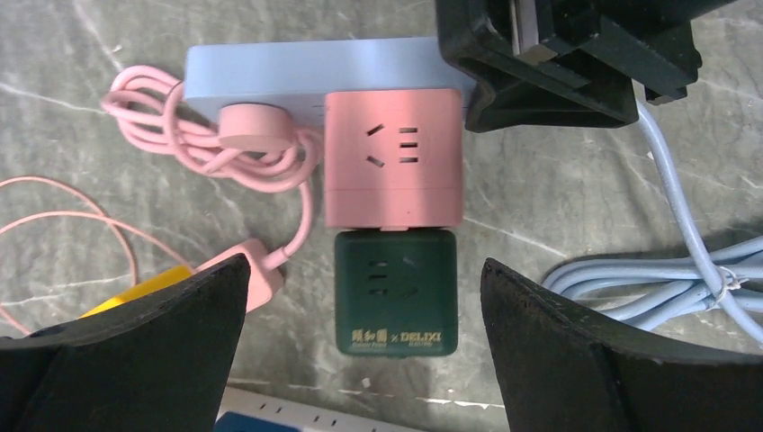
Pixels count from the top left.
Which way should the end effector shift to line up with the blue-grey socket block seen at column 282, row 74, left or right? left
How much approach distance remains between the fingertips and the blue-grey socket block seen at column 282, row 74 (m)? 0.08 m
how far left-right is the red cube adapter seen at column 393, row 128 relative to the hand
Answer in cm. right: 1 cm
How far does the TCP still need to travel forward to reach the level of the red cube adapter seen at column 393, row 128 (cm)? 5 cm
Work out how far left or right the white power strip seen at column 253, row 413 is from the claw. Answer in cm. left: 9 cm
